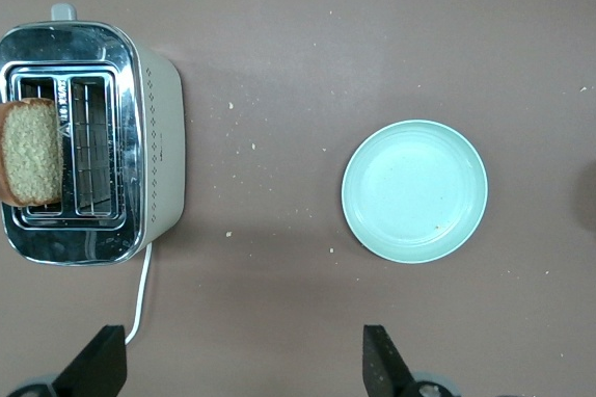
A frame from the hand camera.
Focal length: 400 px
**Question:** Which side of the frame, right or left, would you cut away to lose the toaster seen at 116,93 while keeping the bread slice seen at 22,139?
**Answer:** right

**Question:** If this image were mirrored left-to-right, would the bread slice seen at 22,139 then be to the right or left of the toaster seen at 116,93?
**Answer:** right

